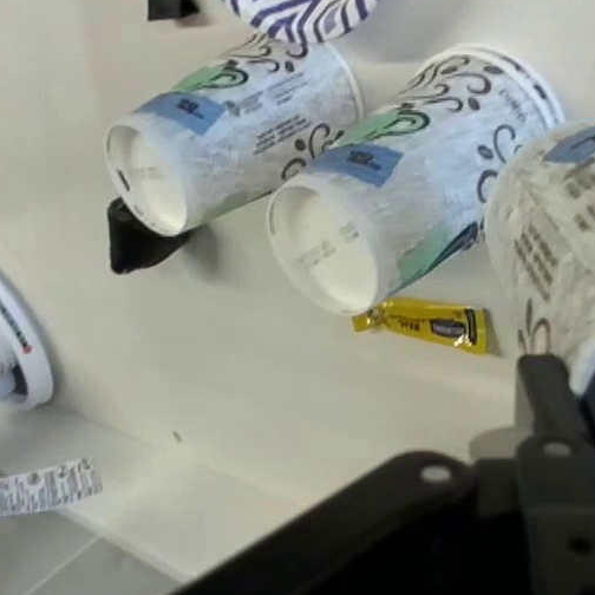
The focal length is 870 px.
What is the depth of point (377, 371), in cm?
62.2
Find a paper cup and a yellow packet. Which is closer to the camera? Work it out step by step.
Paper cup: pixel (223, 136), depth ≈ 42.9 cm
Yellow packet: pixel (449, 325), depth ≈ 53.5 cm
Depths: 42.9 < 53.5
Answer: paper cup
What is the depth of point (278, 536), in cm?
10.8
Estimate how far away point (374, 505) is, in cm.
11.3
